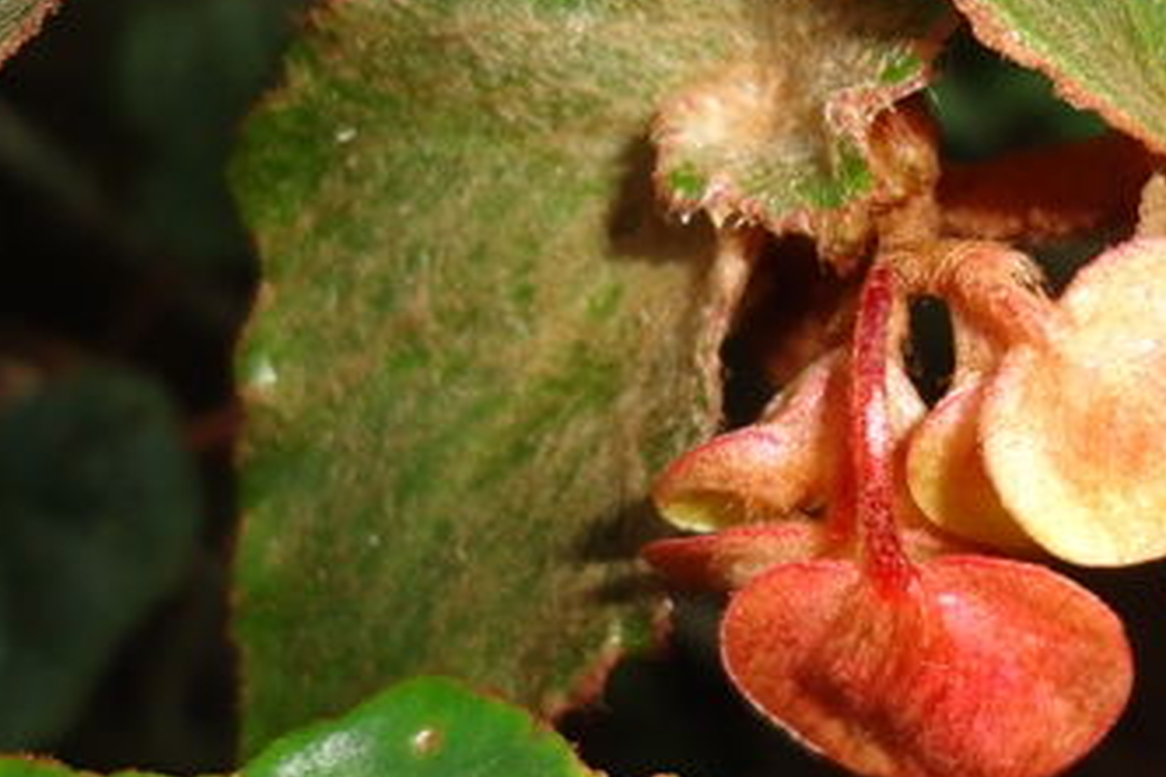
Tell me the distance from the viewpoint to the fruit cluster. I need it in cm. Tell me briefly.
It's roughly 12.3 centimeters from the lens.
I'd like to know which is nearer the camera: the surface at 337,148 or the red stem at 877,435. Tell me briefly.
The red stem at 877,435, by the look of it.
Could you check which is nearer to the camera, the pale yellow capsule or the green leaf at 540,225? Tell me briefly.
The pale yellow capsule is in front.
depth from camera for the surface at 1073,687
I need it in cm. Tell me briefly.
Roughly 11.7 centimeters from the viewpoint.
Next, the distance between the pale yellow capsule at 1139,407 and the green leaf at 540,225. I need it in cm. Tell me briefly.
approx 4.2 centimeters
How far from the camera would you say the surface at 891,663 is in cm? Tell me briefly.
Roughly 11.7 centimeters.
